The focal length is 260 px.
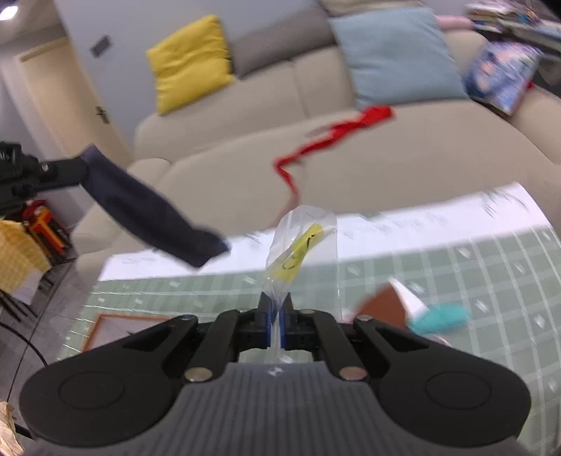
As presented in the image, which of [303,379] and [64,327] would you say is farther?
[64,327]

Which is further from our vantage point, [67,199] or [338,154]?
[67,199]

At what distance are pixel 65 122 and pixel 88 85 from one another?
61.1 cm

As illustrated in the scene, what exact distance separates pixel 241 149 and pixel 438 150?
67.2 cm

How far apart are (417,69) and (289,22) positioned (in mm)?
584

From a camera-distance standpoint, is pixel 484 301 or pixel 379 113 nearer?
pixel 484 301

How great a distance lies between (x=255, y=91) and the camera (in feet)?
3.264

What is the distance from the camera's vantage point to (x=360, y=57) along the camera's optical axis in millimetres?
740

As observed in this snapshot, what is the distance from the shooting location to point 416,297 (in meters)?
0.307

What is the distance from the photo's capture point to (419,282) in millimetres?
334

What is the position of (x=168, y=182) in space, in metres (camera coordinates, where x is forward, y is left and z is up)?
(1.015, 0.451, 0.224)

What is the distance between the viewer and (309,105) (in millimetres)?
975

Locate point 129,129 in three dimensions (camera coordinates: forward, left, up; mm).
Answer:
(1380, 928, 673)

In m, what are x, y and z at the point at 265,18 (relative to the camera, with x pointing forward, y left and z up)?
(0.895, 0.049, 0.990)

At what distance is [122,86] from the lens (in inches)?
46.57

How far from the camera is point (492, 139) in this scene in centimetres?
48.2

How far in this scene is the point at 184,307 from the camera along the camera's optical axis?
46.7 cm

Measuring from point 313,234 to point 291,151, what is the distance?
2.247 feet

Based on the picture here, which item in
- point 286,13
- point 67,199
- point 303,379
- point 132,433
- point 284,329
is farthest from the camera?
point 67,199

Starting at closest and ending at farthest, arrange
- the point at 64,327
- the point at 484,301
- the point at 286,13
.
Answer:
the point at 484,301 → the point at 286,13 → the point at 64,327

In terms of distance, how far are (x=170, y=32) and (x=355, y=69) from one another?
955 mm

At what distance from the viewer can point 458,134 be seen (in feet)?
1.765

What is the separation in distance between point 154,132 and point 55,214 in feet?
6.553
